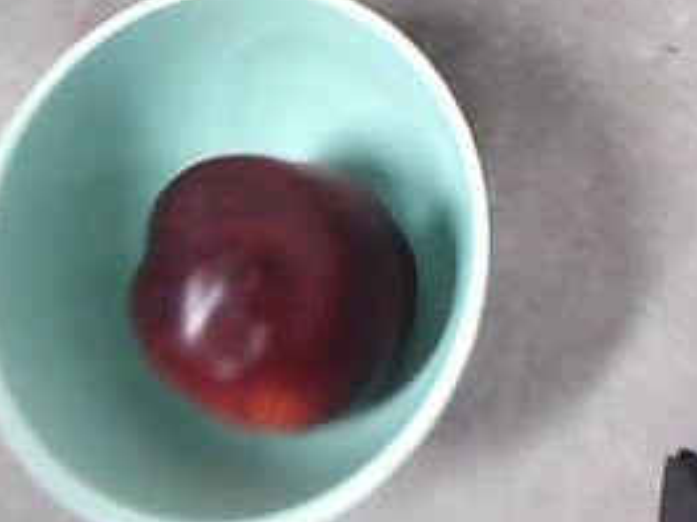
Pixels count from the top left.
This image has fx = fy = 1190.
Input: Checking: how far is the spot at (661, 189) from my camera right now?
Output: I'd say 27.8 cm.
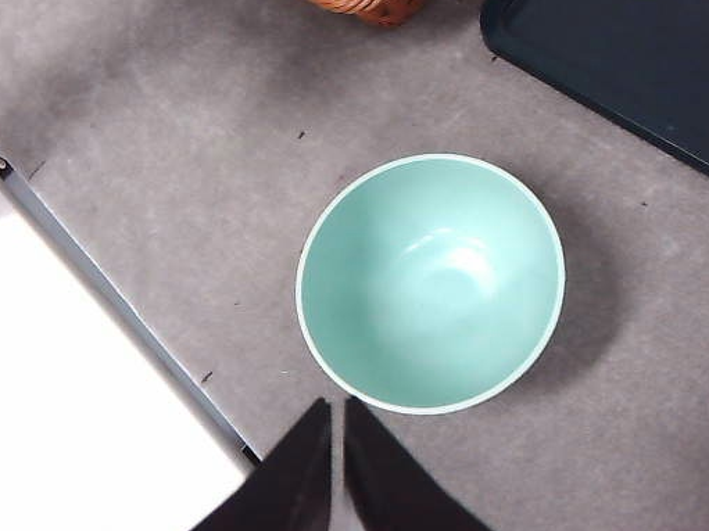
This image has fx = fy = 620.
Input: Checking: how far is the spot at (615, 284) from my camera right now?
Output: I'd say 30.5 cm.
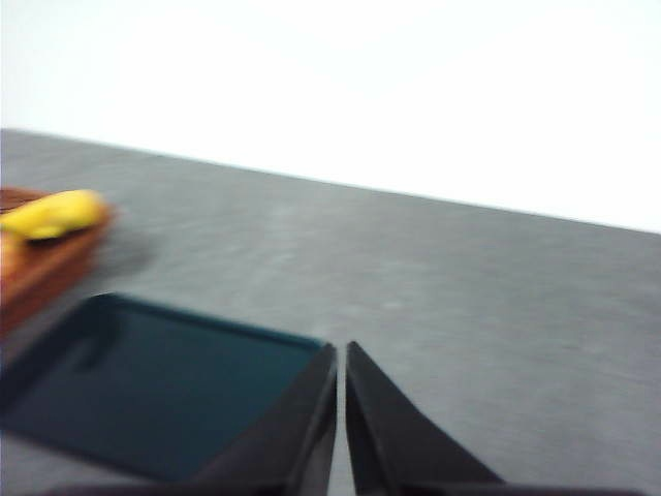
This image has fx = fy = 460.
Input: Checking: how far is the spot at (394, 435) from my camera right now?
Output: I'd say 7.8 cm.
